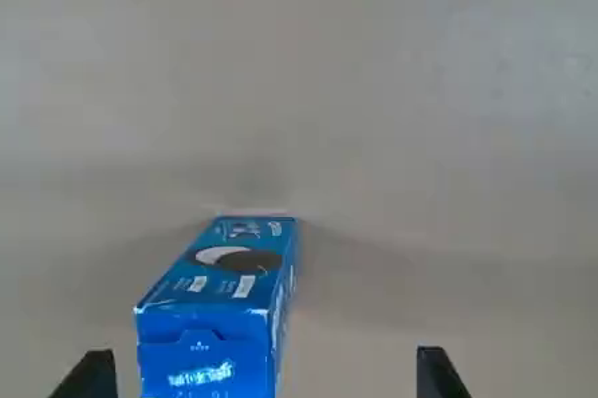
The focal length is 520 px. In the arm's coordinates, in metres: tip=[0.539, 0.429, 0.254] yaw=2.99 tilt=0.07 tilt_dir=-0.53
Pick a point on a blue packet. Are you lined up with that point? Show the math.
Blue packet: pixel (221, 316)
Where the gripper would land: (311, 214)
Offset right in the picture ≈ -0.031 m
Offset up in the picture ≈ -0.017 m
Picture right, in the arm's axes = (cos(yaw), sin(yaw)) = (cos(2.99), sin(2.99)) = (-0.989, 0.151)
Picture up, in the arm's axes = (-sin(yaw), cos(yaw)) = (-0.151, -0.989)
Move = offset right · picture right + offset up · picture up = -0.031 · (-0.989, 0.151) + (-0.017) · (-0.151, -0.989) = (0.033, 0.012) m
New position = tip + move = (0.539, 0.429) + (0.033, 0.012) = (0.572, 0.441) m
Length of the move = √(0.033² + 0.012²) = 0.035 m
Lined up (within 0.02 m)? 0.035 ≥ 0.02, so no
